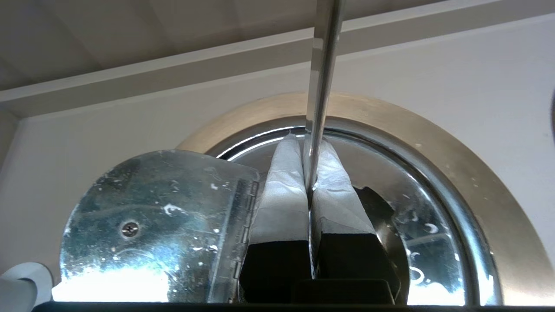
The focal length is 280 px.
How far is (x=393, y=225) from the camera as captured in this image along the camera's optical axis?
19.9 centimetres

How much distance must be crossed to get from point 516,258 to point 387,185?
90mm

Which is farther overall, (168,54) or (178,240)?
(168,54)

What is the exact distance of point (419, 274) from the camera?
183 millimetres

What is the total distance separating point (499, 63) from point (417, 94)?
83 mm

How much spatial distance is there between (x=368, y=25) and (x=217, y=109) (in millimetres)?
162

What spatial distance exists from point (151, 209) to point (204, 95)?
0.489ft

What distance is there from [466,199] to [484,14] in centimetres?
19.7

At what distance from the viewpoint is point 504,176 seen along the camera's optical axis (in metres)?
0.21

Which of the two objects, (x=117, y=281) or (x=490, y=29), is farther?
(x=490, y=29)

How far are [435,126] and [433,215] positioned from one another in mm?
72

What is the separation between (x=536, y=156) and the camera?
0.21m

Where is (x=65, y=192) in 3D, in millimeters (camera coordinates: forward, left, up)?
(247, 188, -30)

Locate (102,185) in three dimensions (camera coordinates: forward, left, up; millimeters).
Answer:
(155, 97, -15)

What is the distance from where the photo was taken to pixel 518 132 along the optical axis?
22.4cm

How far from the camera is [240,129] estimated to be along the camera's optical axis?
241mm

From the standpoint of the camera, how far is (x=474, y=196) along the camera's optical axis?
197 millimetres

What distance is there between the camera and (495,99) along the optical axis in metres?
0.24

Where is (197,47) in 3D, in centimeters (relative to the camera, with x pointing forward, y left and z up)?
(25.1, 7.1, 10.0)

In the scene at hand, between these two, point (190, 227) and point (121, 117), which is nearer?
point (190, 227)

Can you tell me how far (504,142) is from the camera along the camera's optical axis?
0.22m
